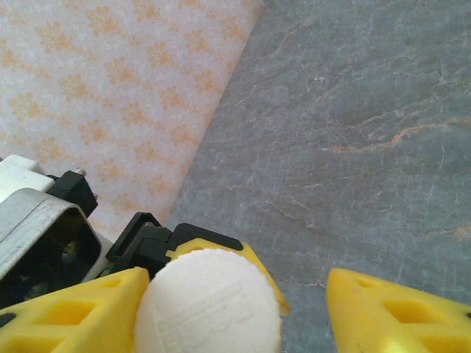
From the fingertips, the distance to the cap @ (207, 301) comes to 1.4 cm.
